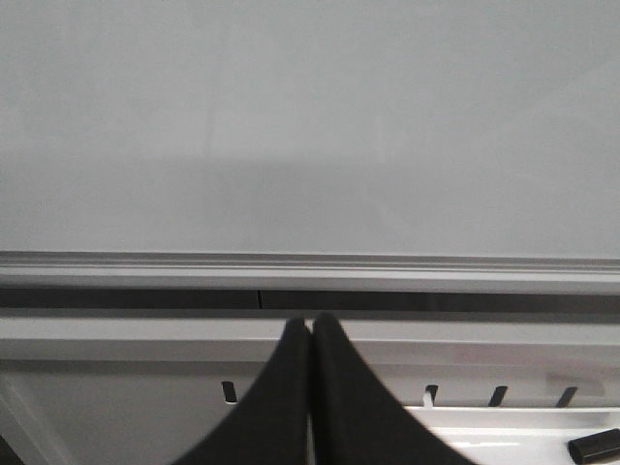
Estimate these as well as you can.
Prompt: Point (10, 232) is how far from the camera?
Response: 25 centimeters.

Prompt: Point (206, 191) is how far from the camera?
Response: 25 centimeters.

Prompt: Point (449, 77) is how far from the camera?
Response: 22 centimeters.

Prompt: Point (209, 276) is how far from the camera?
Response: 22 centimeters.

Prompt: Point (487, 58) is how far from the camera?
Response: 21 centimeters.

